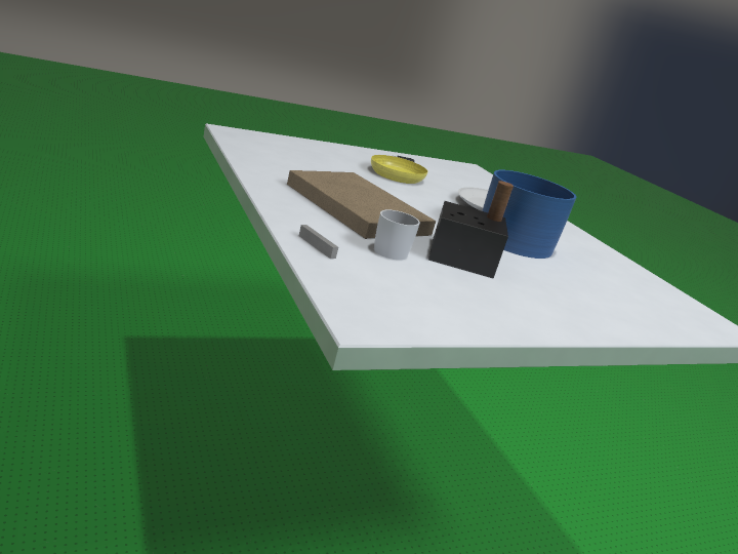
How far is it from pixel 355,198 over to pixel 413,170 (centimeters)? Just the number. 36.0
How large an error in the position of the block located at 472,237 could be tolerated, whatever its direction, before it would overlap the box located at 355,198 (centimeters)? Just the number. 1.5
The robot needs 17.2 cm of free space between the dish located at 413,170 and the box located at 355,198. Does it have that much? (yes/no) no
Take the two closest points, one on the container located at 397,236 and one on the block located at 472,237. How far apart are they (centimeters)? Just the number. 2.7
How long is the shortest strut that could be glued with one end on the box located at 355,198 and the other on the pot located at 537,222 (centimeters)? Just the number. 9.7
